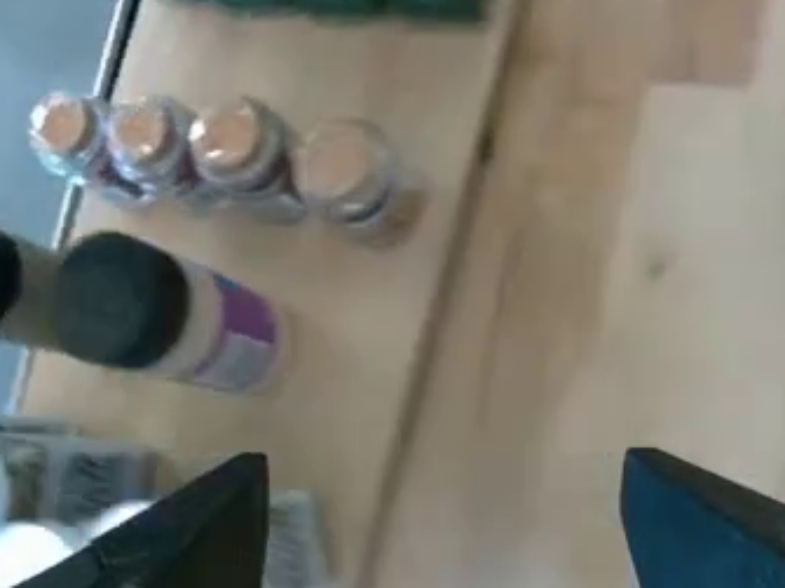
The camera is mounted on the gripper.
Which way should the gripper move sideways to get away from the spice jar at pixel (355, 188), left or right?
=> right
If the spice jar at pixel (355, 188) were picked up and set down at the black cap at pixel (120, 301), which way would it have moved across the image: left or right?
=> left
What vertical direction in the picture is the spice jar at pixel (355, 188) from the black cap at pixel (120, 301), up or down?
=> up
